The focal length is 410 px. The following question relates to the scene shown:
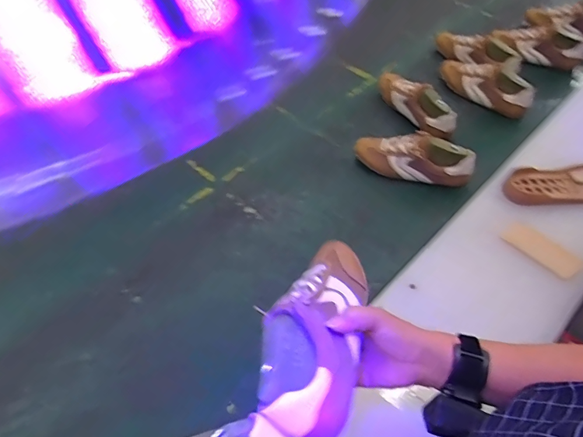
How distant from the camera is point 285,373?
0.38m

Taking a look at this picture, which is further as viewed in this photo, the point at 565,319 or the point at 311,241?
the point at 311,241

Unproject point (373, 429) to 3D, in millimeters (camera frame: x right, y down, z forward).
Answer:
(111, 283, 550)

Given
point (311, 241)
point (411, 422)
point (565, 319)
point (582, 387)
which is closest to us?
point (582, 387)

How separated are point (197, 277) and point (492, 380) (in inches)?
21.38

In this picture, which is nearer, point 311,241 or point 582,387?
point 582,387

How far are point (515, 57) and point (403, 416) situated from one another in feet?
3.23

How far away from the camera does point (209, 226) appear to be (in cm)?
83.8

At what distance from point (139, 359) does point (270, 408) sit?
1.295 feet

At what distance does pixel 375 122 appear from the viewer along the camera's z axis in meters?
1.03

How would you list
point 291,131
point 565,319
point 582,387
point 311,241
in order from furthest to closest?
point 291,131 > point 311,241 > point 565,319 > point 582,387

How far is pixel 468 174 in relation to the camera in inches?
33.42

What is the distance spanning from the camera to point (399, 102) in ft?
3.37

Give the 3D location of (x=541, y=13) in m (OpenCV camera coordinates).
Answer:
(0.764, -0.628, 1.213)

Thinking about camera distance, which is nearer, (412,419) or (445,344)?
(445,344)

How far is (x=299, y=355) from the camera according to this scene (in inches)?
15.57

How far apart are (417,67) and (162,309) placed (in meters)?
0.93

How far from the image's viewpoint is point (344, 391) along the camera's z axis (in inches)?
15.31

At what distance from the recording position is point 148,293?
777mm

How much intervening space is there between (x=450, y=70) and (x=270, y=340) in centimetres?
98.5

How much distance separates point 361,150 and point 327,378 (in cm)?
64.3

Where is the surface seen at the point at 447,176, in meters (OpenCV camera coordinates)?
(0.333, -0.089, 0.863)

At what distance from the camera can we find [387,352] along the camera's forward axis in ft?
1.36
